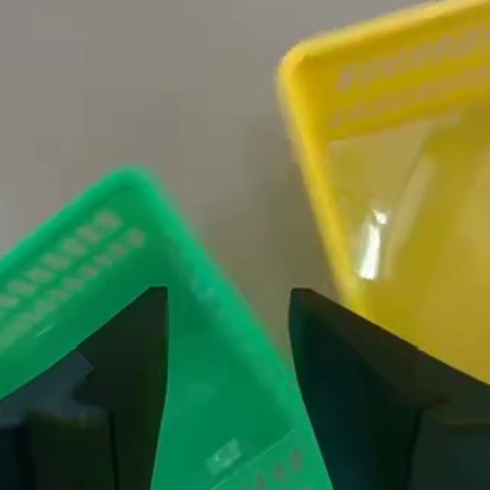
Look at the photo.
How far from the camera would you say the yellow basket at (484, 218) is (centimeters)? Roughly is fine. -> 19 cm.
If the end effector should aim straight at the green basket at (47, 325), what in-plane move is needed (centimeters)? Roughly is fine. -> Left: 7 cm; down: 5 cm.
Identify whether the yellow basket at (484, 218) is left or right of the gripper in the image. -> Right.
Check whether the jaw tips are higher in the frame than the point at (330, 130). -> No.
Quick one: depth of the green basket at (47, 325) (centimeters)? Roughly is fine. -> 19 cm.
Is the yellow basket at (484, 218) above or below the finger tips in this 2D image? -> Above.
